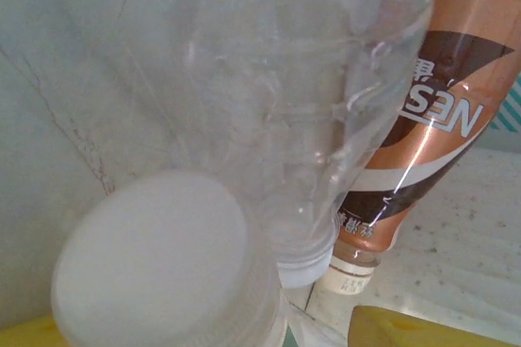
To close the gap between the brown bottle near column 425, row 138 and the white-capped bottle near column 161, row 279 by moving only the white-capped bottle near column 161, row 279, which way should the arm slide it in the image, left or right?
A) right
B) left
A) right
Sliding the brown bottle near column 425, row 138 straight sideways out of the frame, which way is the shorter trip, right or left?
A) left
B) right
B) right
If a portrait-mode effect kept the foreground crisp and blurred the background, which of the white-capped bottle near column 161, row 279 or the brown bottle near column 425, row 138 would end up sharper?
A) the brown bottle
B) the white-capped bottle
B) the white-capped bottle
